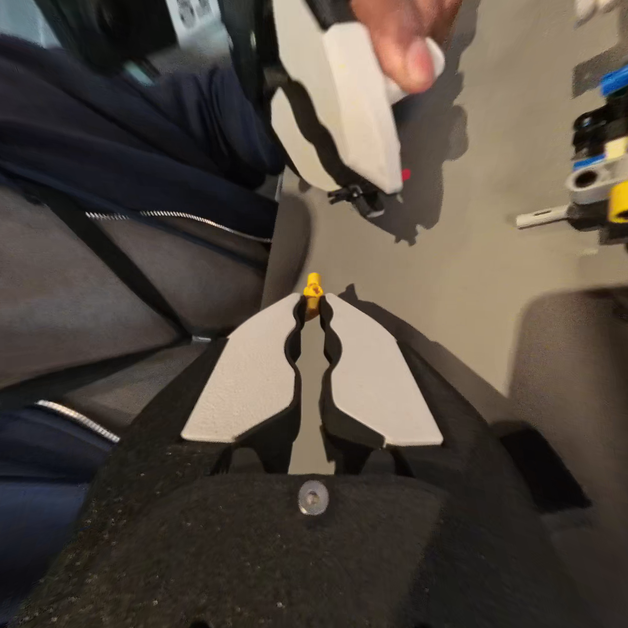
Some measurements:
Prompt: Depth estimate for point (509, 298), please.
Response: ~4.2 in.

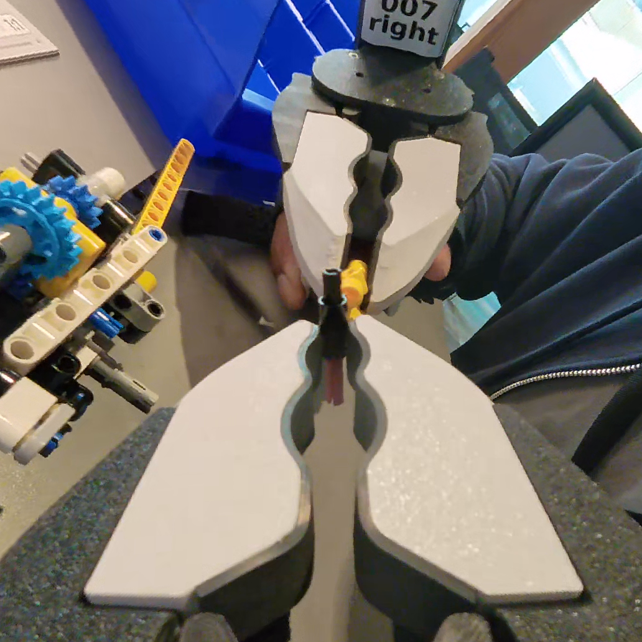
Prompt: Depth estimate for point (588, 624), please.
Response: ~2.2 in.

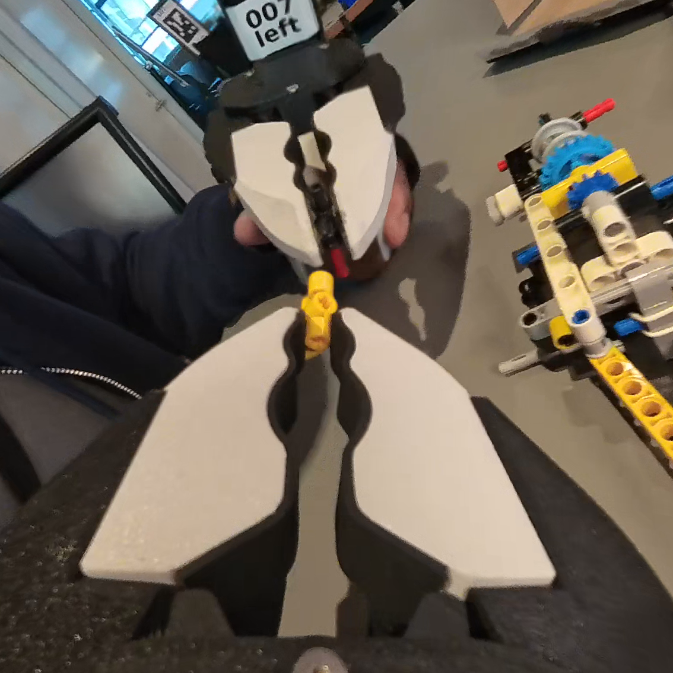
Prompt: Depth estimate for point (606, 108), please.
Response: ~7.6 in.

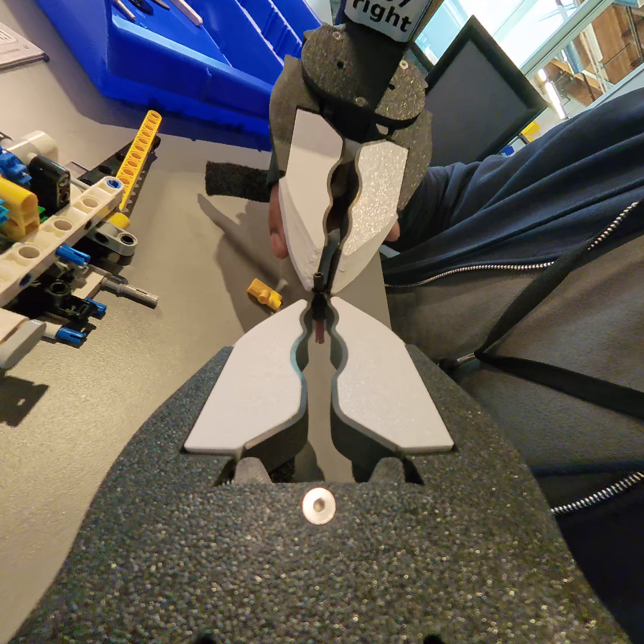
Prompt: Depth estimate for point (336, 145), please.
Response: ~5.6 in.

